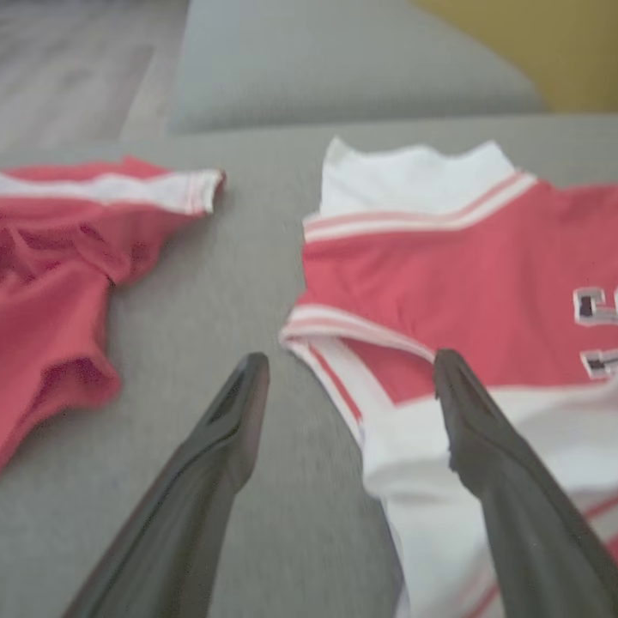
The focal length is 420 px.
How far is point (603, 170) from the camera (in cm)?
31.9
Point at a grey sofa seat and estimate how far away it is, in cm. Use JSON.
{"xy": [290, 61], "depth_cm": 58.0}
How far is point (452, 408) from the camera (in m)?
0.090
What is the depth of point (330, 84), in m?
0.554
